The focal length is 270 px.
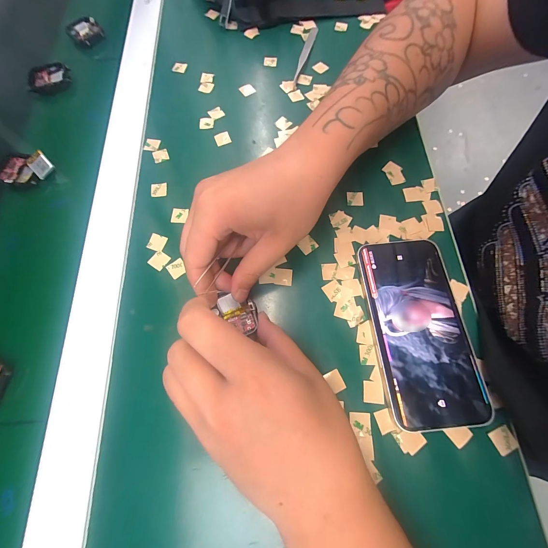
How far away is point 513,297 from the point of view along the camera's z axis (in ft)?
0.67

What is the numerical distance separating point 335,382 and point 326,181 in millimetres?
147

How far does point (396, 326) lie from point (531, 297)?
9.4 centimetres

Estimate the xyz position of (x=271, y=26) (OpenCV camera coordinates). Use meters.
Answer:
(-0.003, -0.320, 0.351)

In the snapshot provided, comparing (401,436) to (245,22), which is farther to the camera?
(245,22)

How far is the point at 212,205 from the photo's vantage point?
167 mm

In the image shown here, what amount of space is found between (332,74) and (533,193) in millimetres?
252

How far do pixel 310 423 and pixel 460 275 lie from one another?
18.6 centimetres

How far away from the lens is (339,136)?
18.9 cm

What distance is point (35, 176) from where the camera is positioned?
0.27 meters

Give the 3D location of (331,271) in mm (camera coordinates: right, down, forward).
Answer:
(50, -2, 237)

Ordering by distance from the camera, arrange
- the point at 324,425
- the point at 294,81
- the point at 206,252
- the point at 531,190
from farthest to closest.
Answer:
1. the point at 294,81
2. the point at 531,190
3. the point at 206,252
4. the point at 324,425

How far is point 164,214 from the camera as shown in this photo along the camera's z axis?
259mm

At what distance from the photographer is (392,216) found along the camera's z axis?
254 mm

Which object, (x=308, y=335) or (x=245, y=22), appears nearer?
(x=308, y=335)

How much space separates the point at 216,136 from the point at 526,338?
0.32m

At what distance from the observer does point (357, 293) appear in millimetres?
230

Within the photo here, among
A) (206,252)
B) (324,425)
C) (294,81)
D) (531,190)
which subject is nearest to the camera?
(324,425)

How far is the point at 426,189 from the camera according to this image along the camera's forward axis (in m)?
0.27

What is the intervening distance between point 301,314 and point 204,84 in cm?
29.3

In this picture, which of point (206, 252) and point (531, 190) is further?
point (531, 190)

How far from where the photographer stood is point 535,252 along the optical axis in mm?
204

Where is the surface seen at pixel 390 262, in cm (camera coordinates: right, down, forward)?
(10.0, -1.0, 23.2)
